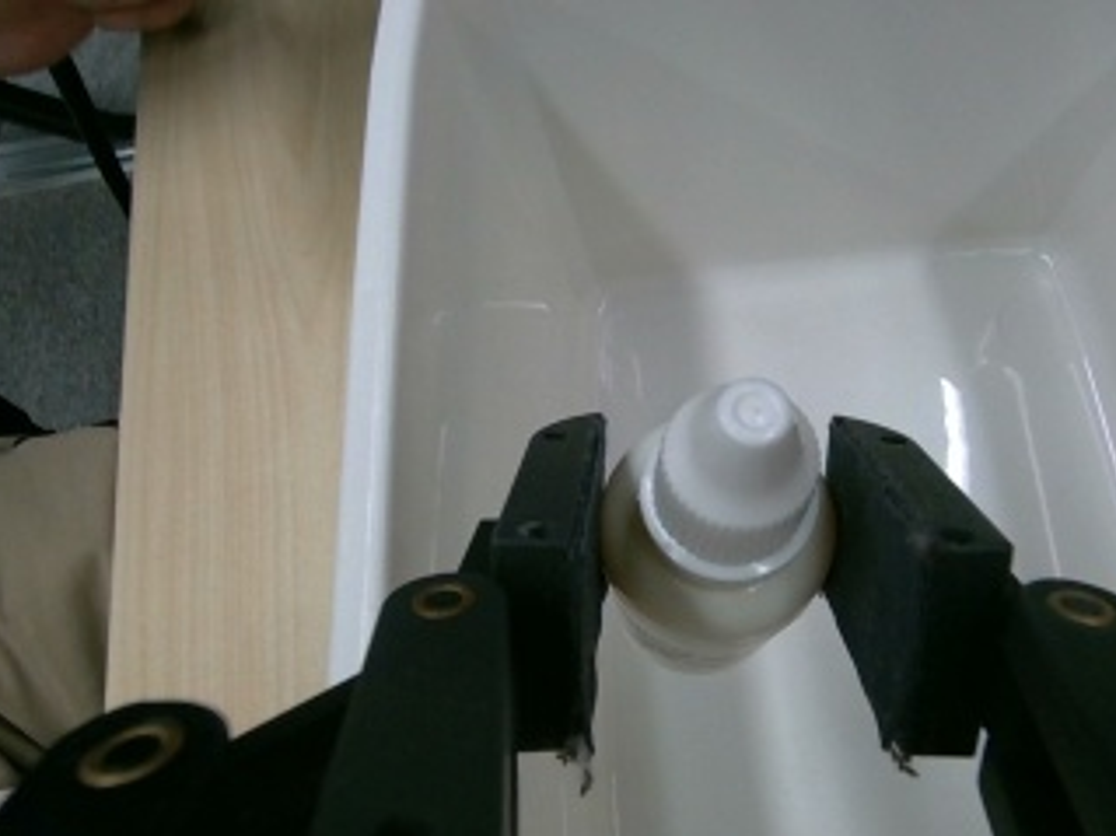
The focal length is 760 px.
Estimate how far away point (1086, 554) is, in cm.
20.8
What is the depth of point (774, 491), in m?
0.081
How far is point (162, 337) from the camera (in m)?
0.268
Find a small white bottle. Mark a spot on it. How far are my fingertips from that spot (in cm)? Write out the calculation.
Where the fingertips would meet: at (699, 464), depth ≈ 11.2 cm
Small white bottle: at (715, 526), depth ≈ 8.2 cm
Ahead = object depth - fingertip depth = 8.2 - 11.2 = -3.0 cm
Right of the fingertips ≈ -0.1 cm
Down from the fingertips ≈ 0.5 cm
Distance = sqrt(ahead^2 + right^2 + down^2) = sqrt((-3.0)^2 + (-0.1)^2 + 0.5^2) = 3.0 cm
